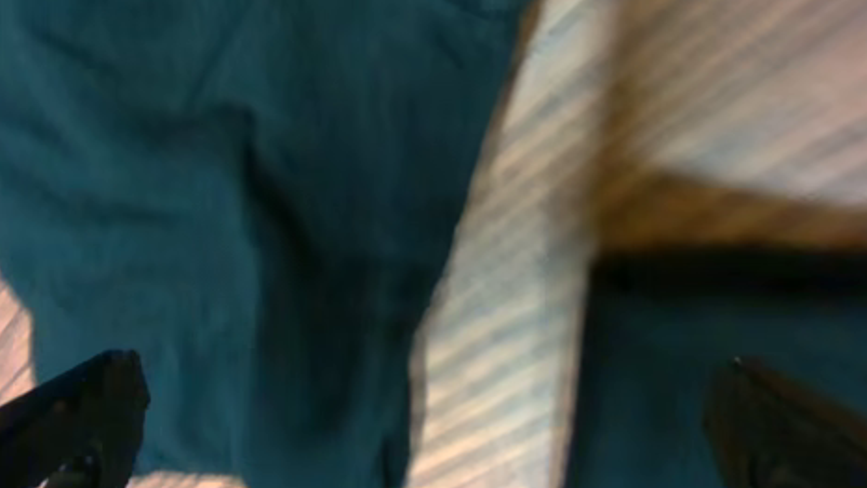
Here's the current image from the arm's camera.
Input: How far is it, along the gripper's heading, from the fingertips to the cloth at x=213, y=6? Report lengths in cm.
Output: 7.0
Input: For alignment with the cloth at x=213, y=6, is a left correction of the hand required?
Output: Yes.
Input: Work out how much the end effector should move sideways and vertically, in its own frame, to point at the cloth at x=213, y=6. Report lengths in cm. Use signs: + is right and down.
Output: [-4.9, -4.6]
